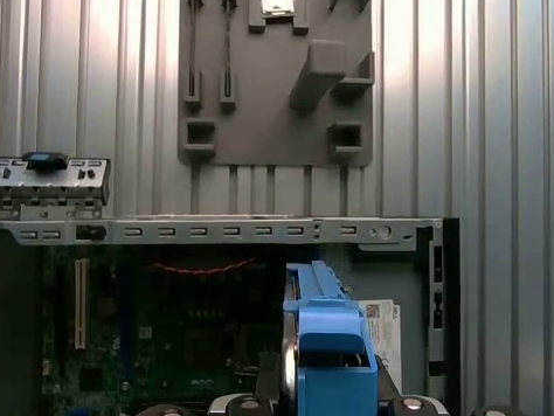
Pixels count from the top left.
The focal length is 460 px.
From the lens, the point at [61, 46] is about 485 millimeters away.
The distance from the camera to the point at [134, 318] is 468 millimeters.
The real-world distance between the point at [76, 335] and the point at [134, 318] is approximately 55 millimeters.
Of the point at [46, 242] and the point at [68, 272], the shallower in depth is the point at [46, 242].
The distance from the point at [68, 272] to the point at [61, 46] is 237 millimeters.
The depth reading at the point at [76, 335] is 451 millimeters.
